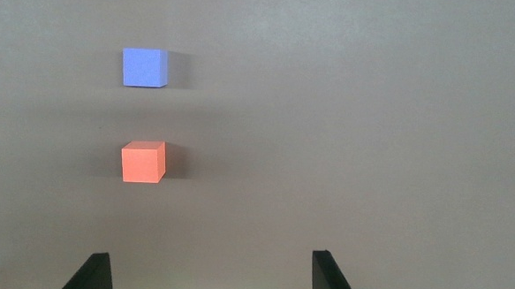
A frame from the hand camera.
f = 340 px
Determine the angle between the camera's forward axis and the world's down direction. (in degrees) about 15 deg
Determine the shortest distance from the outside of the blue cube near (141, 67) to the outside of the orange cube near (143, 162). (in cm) about 10 cm
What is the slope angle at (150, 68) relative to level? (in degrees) about 2 deg
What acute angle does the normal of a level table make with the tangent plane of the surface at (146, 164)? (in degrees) about 89 deg
